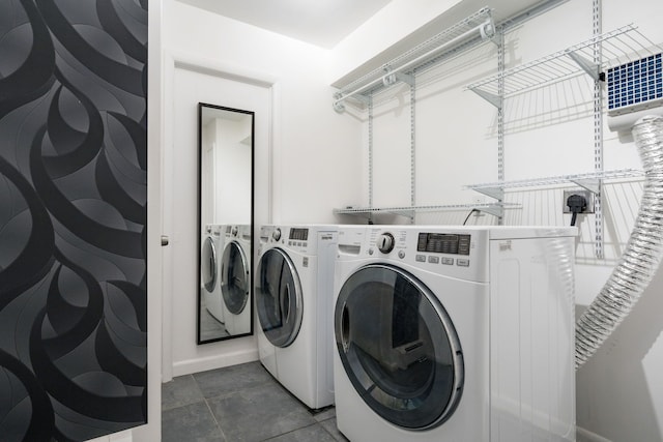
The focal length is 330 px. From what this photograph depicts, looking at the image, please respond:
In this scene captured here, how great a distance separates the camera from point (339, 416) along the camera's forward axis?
158cm

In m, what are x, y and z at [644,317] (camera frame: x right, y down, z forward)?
(1.31, 0.40, 1.37)

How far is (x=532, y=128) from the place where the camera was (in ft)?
5.78

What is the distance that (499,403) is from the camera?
41.1 inches

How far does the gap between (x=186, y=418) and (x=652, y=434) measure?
214 centimetres

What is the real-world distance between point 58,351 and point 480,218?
205 centimetres

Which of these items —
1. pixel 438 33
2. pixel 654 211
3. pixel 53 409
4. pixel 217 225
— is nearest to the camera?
pixel 53 409

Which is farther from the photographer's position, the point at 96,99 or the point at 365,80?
the point at 365,80

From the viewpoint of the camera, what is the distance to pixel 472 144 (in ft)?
6.78

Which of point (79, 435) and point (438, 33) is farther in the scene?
point (438, 33)

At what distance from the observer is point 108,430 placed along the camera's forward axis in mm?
616

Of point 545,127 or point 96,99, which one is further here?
point 545,127

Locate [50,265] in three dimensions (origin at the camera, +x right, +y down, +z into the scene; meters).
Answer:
(-0.49, 0.08, 0.57)

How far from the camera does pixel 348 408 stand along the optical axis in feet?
4.95

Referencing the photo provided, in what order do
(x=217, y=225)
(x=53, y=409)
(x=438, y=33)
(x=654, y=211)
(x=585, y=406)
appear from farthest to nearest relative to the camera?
(x=217, y=225)
(x=438, y=33)
(x=585, y=406)
(x=654, y=211)
(x=53, y=409)

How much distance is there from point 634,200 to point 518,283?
0.79 m

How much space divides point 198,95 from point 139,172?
1988 millimetres

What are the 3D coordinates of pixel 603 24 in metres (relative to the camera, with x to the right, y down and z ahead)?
(1.24, -0.90, 1.49)

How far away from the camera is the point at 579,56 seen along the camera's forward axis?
1.43m

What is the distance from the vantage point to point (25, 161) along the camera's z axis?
0.55m

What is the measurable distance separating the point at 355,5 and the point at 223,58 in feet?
3.35

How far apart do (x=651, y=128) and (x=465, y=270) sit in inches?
36.7

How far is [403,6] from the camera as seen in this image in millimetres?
2104
